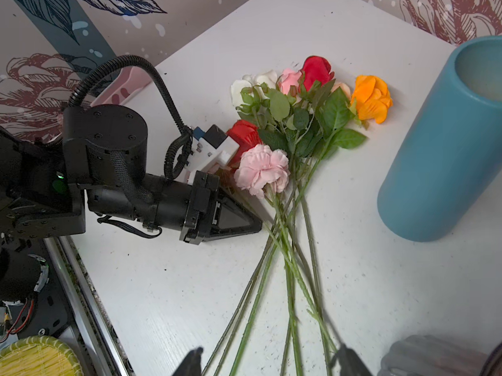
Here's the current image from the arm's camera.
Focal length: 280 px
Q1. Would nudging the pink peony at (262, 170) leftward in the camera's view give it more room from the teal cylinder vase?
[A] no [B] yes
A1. B

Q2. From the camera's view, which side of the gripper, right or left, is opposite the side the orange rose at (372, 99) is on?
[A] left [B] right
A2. A

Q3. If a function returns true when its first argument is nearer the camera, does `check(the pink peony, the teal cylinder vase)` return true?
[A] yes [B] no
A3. B

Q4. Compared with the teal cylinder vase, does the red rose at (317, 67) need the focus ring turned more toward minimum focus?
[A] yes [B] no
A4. B

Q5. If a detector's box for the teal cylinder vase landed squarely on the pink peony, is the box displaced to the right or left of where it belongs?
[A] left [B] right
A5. A

